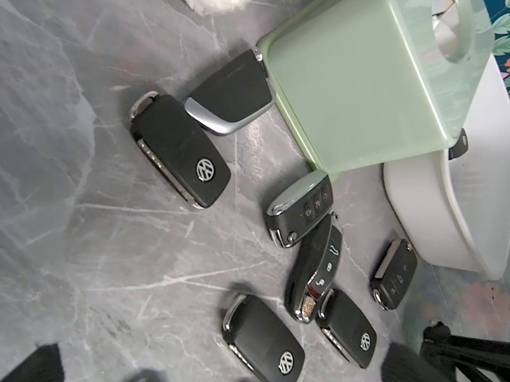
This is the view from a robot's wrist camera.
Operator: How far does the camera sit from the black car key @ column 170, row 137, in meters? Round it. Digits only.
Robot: 0.18
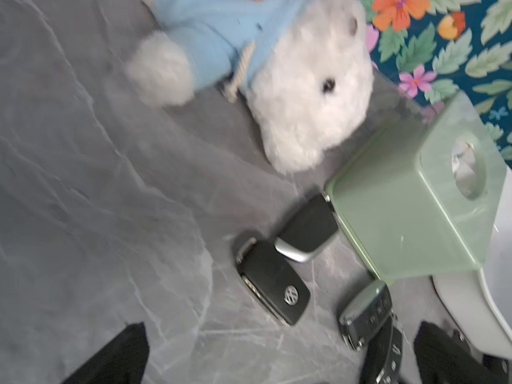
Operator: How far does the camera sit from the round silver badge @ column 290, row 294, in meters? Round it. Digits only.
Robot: 0.22
